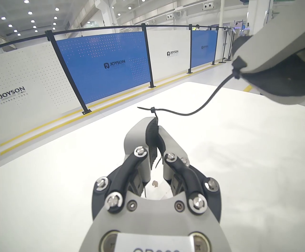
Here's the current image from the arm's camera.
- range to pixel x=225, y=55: 368 cm.
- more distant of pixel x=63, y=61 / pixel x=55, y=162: Pixel x=63, y=61.
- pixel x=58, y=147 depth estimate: 35 cm.
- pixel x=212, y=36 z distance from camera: 300 cm.
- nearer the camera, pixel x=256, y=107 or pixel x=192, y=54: Pixel x=256, y=107.
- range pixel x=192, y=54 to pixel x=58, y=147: 339 cm.
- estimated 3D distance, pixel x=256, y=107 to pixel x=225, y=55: 450 cm.
